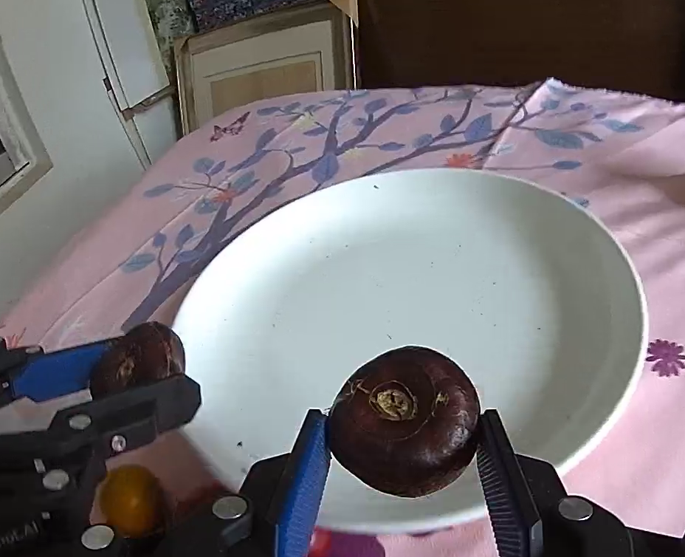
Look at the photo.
Is the gap between the camera and the surface at [206, 157] smaller than 1100 mm?
(1) No
(2) Yes

2

Give me the direct distance from the surface at [139, 229] to the surface at [440, 535].
(1) 722 mm
(2) 404 mm

2

The surface at [624, 281] — depth?
(1) 61 mm
(2) 110 mm
(3) 199 mm

3

